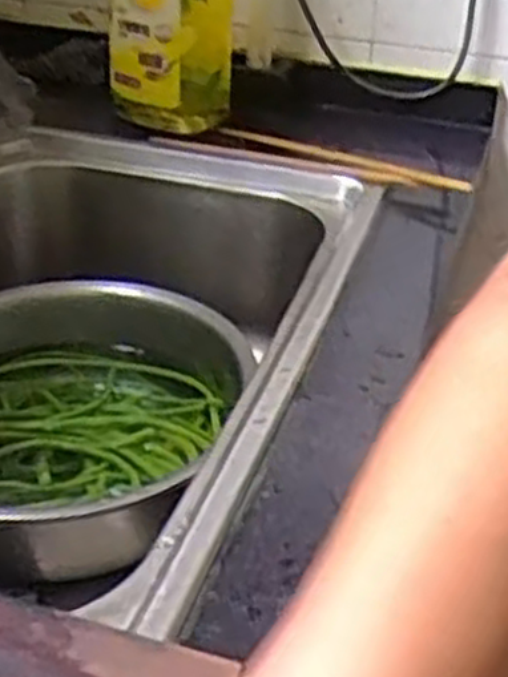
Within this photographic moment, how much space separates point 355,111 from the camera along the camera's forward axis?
3.284 ft

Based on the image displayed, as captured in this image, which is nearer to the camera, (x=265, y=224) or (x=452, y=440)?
(x=452, y=440)

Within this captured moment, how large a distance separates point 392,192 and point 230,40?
9.43 inches

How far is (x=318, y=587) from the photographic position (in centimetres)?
30.6

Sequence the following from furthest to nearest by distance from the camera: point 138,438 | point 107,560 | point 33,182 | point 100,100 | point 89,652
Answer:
point 100,100 > point 33,182 > point 138,438 > point 107,560 > point 89,652

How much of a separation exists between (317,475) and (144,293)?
38.7 cm

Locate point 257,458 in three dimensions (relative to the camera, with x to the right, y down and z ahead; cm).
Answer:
(0.2, 6.3, 54.2)

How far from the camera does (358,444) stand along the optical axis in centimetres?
55.8

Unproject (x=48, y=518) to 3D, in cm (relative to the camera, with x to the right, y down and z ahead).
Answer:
(-12.7, 11.1, 64.2)

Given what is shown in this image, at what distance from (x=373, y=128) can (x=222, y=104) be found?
0.152 m

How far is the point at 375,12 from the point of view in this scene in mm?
997

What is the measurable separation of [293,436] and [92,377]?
33.0 centimetres

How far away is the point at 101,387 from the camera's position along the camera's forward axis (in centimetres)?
83.7

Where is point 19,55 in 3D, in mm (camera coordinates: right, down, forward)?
(-251, -304, 1084)

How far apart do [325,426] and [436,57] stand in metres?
0.570

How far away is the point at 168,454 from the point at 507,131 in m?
0.485

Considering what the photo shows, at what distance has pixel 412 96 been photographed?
1.010 metres

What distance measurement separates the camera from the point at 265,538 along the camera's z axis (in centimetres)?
49.5

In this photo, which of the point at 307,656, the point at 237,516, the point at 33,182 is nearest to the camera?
the point at 307,656

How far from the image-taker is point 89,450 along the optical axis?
2.530ft

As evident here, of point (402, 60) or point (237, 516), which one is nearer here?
point (237, 516)

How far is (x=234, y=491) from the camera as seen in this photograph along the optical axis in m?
0.517

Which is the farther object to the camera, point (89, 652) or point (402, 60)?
point (402, 60)
